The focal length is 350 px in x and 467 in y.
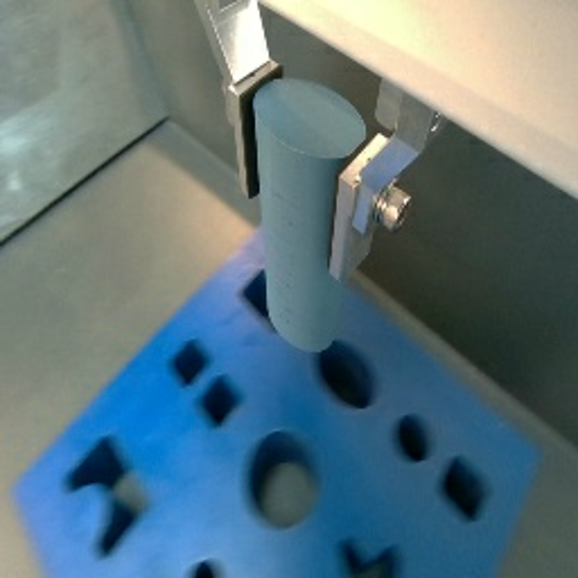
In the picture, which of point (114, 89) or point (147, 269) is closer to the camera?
point (147, 269)

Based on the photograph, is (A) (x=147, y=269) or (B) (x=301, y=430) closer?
(B) (x=301, y=430)

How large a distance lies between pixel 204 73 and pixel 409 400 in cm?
33.4

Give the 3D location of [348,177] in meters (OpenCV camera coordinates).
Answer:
(0.021, -0.026, 0.110)

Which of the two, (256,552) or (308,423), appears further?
(308,423)

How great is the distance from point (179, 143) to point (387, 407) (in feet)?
1.209

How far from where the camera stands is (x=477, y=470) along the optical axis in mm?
207

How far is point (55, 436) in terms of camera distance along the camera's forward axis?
287 mm

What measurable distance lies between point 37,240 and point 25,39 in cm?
18.2

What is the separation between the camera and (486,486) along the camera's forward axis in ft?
0.667

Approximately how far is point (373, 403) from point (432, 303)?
4.09 inches

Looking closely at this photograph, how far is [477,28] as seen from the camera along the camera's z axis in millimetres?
66

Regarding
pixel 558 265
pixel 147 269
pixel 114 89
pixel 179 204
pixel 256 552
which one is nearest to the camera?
pixel 256 552

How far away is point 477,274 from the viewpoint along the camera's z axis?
264 millimetres

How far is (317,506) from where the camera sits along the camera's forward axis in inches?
8.01

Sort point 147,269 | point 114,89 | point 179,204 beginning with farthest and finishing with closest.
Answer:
1. point 114,89
2. point 179,204
3. point 147,269

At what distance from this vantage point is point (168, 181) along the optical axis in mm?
425

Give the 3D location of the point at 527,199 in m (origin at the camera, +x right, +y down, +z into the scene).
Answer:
(0.157, -0.043, 0.224)

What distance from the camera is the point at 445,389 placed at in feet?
0.758

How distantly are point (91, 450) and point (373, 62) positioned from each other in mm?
240

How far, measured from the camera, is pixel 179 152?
0.451 meters

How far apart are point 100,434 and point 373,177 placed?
0.712ft

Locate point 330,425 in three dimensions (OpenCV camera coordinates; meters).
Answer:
(0.031, 0.066, 0.225)
